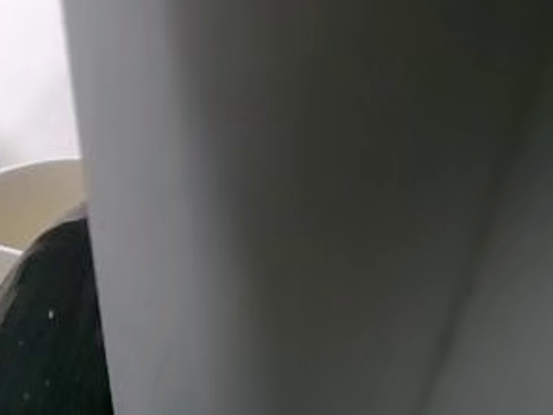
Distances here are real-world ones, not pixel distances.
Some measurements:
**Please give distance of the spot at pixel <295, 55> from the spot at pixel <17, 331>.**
0.033 m

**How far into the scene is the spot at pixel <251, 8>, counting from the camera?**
0.047 m

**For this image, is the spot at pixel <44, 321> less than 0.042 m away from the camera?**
Nope

